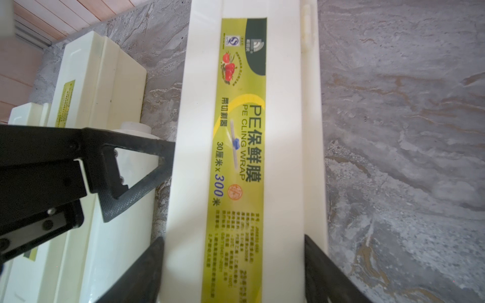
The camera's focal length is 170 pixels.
- fingertips to the plastic wrap roll, forward component along the gripper's pointing direction only, in meters?
- 0.067 m
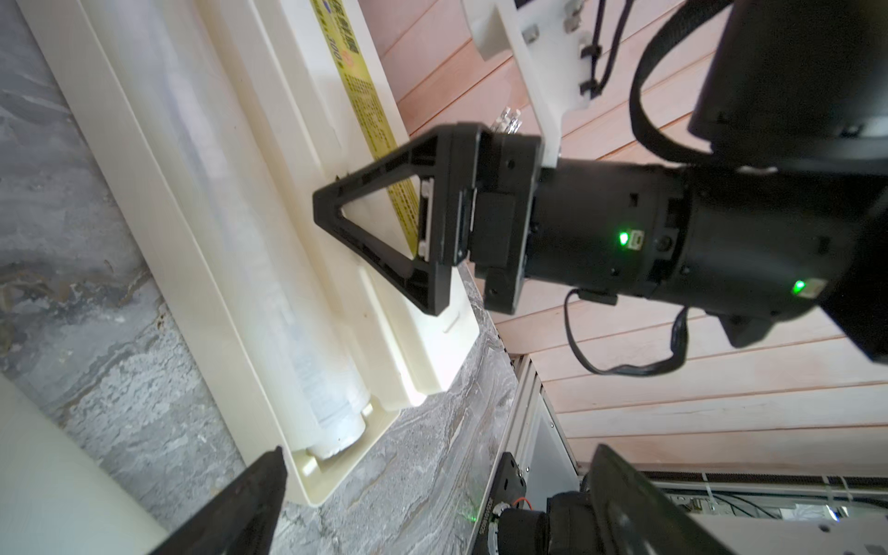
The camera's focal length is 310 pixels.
- fingertips to the translucent plastic wrap roll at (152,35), forward component along the gripper's pointing direction only, in meters?
- 0.116 m
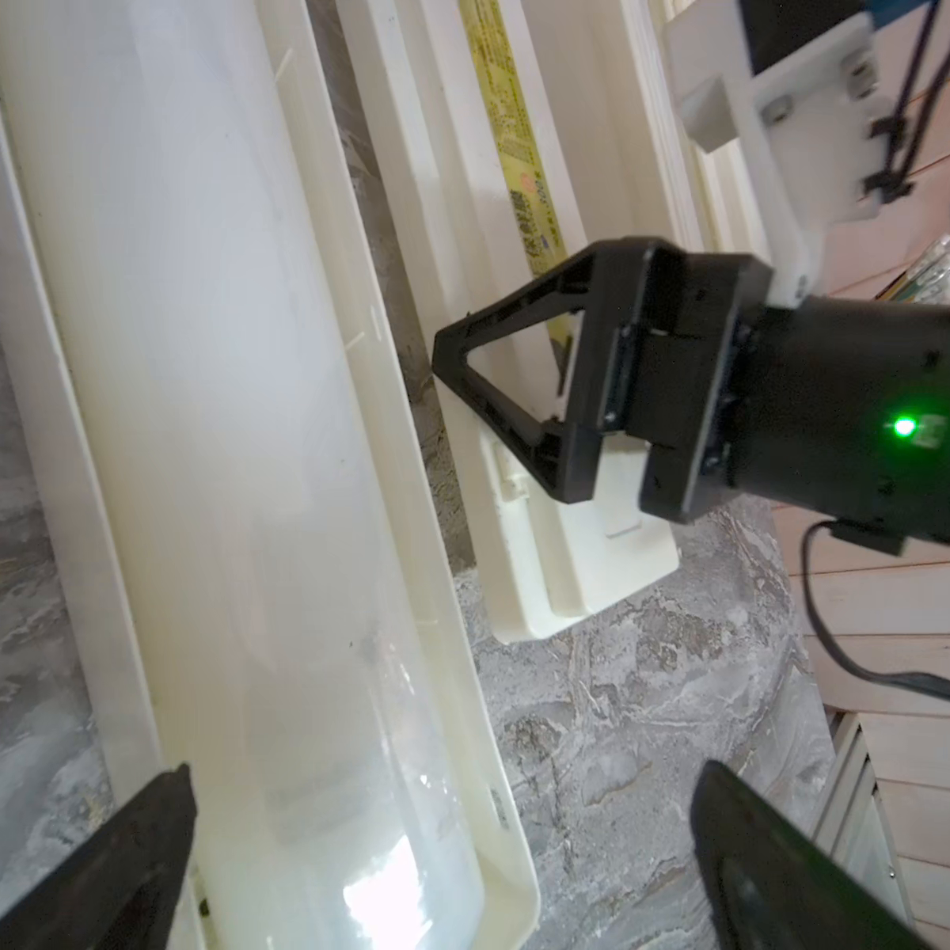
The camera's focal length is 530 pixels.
- fingertips to the long translucent-white plastic wrap roll, forward component along the gripper's pointing direction only, in meters?
- 0.088 m
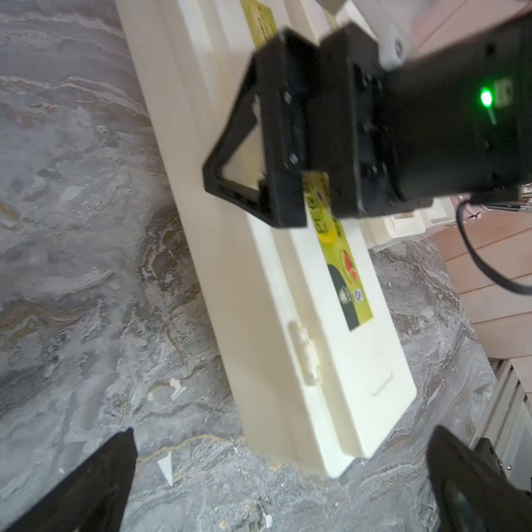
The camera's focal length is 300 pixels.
- fingertips to the yellow-green label at (350,292), forward component along the gripper's pointing direction only, in meters?
- 0.088 m
